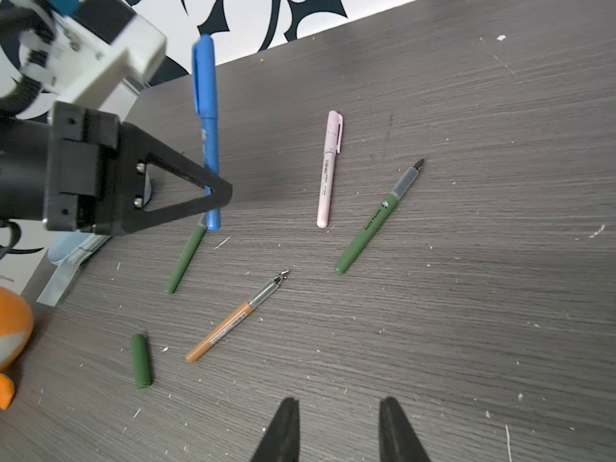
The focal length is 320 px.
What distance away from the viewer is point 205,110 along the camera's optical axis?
0.247m

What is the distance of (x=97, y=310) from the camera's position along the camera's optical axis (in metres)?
0.460

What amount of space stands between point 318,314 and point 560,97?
264mm

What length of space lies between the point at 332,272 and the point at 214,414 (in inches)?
6.02

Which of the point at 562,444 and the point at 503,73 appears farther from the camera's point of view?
the point at 503,73

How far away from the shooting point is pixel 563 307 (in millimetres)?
182

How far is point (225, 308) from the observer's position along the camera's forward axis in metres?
0.337

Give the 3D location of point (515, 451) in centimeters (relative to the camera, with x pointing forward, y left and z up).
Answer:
(16.8, -11.8, -11.6)

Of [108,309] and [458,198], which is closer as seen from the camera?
[458,198]

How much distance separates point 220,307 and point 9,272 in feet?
1.733

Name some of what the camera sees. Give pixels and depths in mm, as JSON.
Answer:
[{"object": "grey wood-grain table", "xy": [546, 139], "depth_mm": 232}, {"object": "pale pink capped pen", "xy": [329, 167], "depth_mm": 333}, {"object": "blue plastic pen", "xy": [206, 103], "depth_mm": 246}, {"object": "uncapped green pen", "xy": [374, 218], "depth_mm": 278}]

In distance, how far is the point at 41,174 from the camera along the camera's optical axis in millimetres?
196

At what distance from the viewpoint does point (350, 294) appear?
0.875 feet

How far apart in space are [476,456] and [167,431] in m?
0.264

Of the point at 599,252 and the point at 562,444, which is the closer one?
the point at 562,444

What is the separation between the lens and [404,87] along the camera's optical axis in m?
0.344

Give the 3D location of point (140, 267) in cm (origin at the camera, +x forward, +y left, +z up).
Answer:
(45.2, 21.8, -4.5)

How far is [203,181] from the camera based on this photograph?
23.8 centimetres
